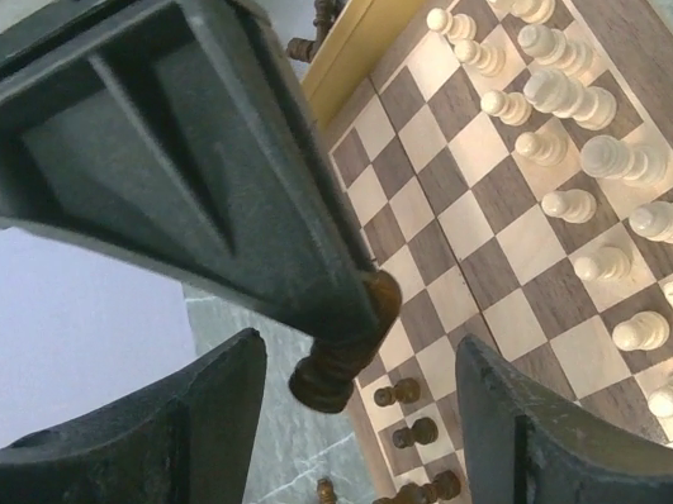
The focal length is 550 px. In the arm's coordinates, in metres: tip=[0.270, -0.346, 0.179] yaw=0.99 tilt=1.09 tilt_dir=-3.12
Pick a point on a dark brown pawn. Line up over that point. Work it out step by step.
Dark brown pawn: pixel (401, 393)
Going straight down, the gripper lands at: (607, 306)
Gap right in the picture: about -0.125 m
Gap up in the picture: about -0.064 m
Picture right, in the arm's axes = (cos(yaw), sin(yaw)) = (cos(0.99), sin(0.99)) = (0.549, 0.836)
Picture up, in the arm's axes = (-sin(yaw), cos(yaw)) = (-0.836, 0.549)
Move = gap right * picture right + gap up * picture up = -0.125 * (0.549, 0.836) + (-0.064) * (-0.836, 0.549) = (-0.015, -0.140) m
Target = tip + move = (0.270, -0.346) + (-0.015, -0.140) = (0.255, -0.486) m
Distance to move = sqrt((-0.015)^2 + (-0.140)^2) = 0.141 m
Already lined up (within 0.02 m)? 0.141 >= 0.02, so no
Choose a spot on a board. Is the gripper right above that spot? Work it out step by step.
Board: pixel (441, 186)
Going straight down, the gripper lands at: (607, 306)
Gap right in the picture: about -0.099 m
Gap up in the picture: about 0.060 m
Picture right, in the arm's axes = (cos(yaw), sin(yaw)) = (cos(0.99), sin(0.99)) = (0.549, 0.836)
Picture up, in the arm's axes = (-sin(yaw), cos(yaw)) = (-0.836, 0.549)
Move = gap right * picture right + gap up * picture up = -0.099 * (0.549, 0.836) + 0.060 * (-0.836, 0.549) = (-0.105, -0.050) m
Target = tip + move = (0.270, -0.346) + (-0.105, -0.050) = (0.165, -0.396) m
Distance to move = sqrt((-0.105)^2 + (-0.050)^2) = 0.116 m
Lined up (within 0.02 m)? 0.116 >= 0.02, so no
